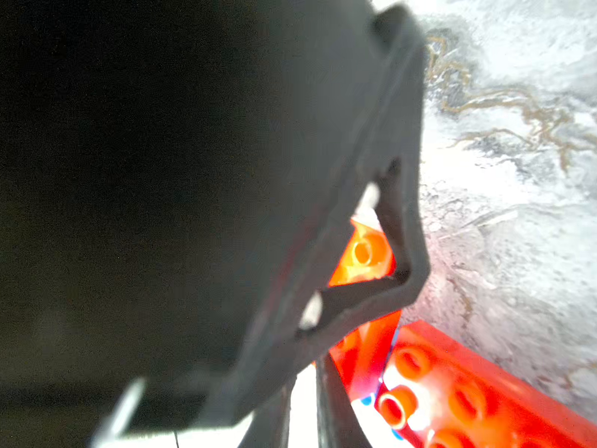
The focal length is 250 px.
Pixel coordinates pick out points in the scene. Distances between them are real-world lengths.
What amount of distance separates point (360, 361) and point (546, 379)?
0.216ft

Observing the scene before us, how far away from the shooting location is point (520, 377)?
9.2cm

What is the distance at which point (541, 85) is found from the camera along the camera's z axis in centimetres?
9.6

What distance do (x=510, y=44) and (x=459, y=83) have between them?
0.072ft

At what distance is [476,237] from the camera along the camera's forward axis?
0.11 meters

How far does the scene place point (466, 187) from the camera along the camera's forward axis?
0.11 m

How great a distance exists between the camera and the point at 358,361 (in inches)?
3.53

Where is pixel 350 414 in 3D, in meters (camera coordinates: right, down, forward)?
(0.013, 0.045, 0.064)

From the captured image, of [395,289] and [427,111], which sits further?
[427,111]

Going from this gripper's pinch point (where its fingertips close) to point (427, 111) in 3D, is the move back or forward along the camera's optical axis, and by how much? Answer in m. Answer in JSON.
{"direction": "forward", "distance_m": 0.030}

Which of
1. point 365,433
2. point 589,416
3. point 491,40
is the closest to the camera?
point 365,433

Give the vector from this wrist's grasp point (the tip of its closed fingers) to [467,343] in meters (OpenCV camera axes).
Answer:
(0.067, -0.002, 0.008)

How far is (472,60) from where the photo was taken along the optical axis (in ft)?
0.37

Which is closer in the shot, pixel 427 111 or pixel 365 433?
pixel 365 433

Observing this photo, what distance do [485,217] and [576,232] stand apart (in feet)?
0.09

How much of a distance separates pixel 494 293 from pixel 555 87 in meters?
0.08

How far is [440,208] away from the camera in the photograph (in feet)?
0.38

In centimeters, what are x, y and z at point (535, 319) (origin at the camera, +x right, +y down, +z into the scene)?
(8.8, 3.3, 9.0)

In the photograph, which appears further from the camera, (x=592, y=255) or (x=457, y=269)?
(x=457, y=269)

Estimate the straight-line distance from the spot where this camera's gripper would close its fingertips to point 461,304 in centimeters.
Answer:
7.0

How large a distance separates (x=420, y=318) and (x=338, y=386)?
2.60 inches

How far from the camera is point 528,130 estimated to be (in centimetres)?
9.7

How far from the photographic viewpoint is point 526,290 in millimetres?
93

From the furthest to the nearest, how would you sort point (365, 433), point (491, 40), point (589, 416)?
point (491, 40) > point (589, 416) > point (365, 433)

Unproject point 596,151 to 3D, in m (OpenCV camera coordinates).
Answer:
(0.105, -0.024, 0.084)

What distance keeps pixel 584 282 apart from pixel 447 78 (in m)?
0.10
